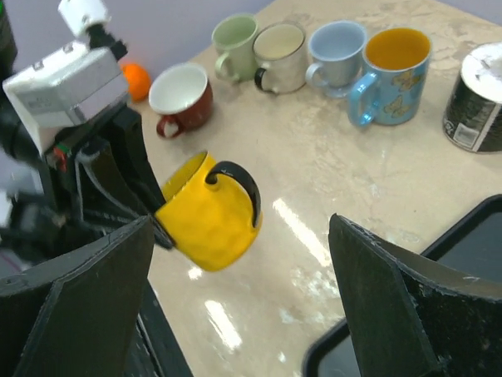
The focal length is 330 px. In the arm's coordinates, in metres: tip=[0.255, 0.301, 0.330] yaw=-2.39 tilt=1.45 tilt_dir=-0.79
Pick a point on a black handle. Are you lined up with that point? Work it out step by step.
Black handle: pixel (225, 168)
Where the gripper would land, going straight down: (315, 327)
Offset right in the picture ≈ -0.033 m
Offset up in the picture ≈ 0.083 m
Picture right, in the arm's axes = (cos(yaw), sin(yaw)) = (cos(-2.39), sin(-2.39)) = (-0.731, -0.683)
Picture up, in the arm's axes = (-sin(yaw), cos(yaw)) = (0.683, -0.731)
Move = offset right × picture right + offset up × picture up = -0.033 × (-0.731, -0.683) + 0.083 × (0.683, -0.731) = (0.081, -0.038) m
Goal = tip + move = (0.255, 0.301) + (0.081, -0.038) = (0.336, 0.263) m
Distance to move = √(0.081² + (-0.038)²) = 0.089 m
Lined up (within 0.02 m)? 0.089 ≥ 0.02, so no
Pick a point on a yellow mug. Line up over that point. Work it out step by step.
Yellow mug: pixel (211, 212)
Where the gripper would land, going straight down: (315, 327)
Offset right in the picture ≈ -0.056 m
Offset up in the picture ≈ 0.062 m
Picture right, in the arm's axes = (cos(yaw), sin(yaw)) = (cos(-2.39), sin(-2.39)) = (-0.731, -0.683)
Picture up, in the arm's axes = (-sin(yaw), cos(yaw)) = (0.683, -0.731)
Move = offset right × picture right + offset up × picture up = -0.056 × (-0.731, -0.683) + 0.062 × (0.683, -0.731) = (0.083, -0.007) m
Goal = tip + move = (0.255, 0.301) + (0.083, -0.007) = (0.338, 0.294) m
Distance to move = √(0.083² + (-0.007)²) = 0.083 m
Lined up to begin with (within 0.02 m)? 0.083 ≥ 0.02, so no
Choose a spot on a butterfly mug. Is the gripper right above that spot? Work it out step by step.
Butterfly mug: pixel (384, 97)
Where the gripper would land, going straight down: (315, 327)
Offset right in the picture ≈ 0.136 m
Offset up in the picture ≈ 0.275 m
Picture right, in the arm's axes = (cos(yaw), sin(yaw)) = (cos(-2.39), sin(-2.39)) = (-0.731, -0.683)
Picture up, in the arm's axes = (-sin(yaw), cos(yaw)) = (0.683, -0.731)
Move = offset right × picture right + offset up × picture up = 0.136 × (-0.731, -0.683) + 0.275 × (0.683, -0.731) = (0.088, -0.294) m
Goal = tip + move = (0.255, 0.301) + (0.088, -0.294) = (0.343, 0.007) m
Distance to move = √(0.088² + (-0.294)²) = 0.307 m
Lined up (within 0.02 m)? 0.307 ≥ 0.02, so no
